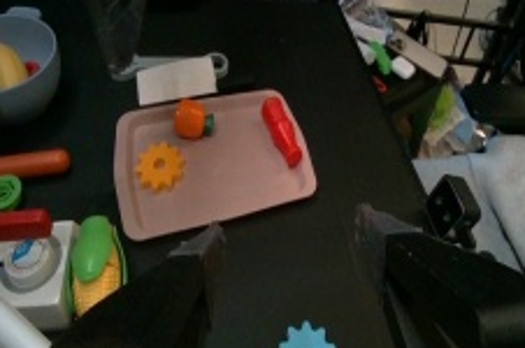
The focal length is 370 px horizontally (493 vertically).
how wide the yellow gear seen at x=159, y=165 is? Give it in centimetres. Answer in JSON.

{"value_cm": 5.3}

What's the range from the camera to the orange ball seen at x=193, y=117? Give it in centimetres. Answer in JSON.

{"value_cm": 45.2}

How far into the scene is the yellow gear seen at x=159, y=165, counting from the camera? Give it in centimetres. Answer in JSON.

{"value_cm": 43.7}

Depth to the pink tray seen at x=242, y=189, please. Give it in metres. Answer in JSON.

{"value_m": 0.434}

